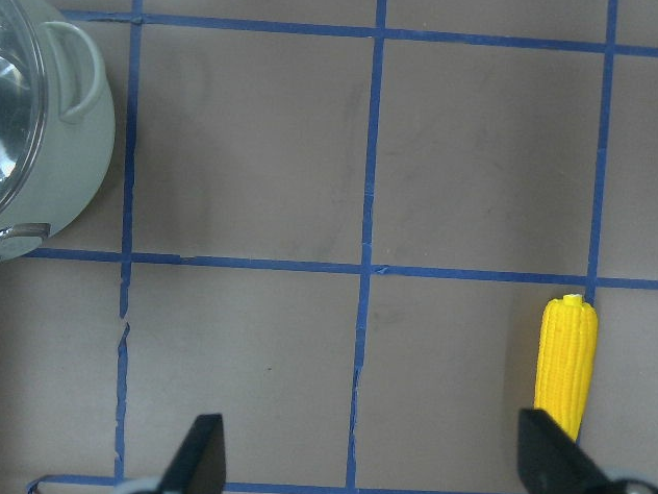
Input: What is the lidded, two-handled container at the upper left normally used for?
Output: It is a pot, normally used for cooking food.
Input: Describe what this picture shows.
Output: A gripper's dark fingers reach over a grey surface marked with a grid of blue tape, with a yellow ear of corn at the right and part of a pale pot with a glass lid at the upper left.
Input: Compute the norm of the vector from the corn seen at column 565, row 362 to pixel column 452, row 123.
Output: about 10.2in
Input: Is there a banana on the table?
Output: No, there is no banana in view.
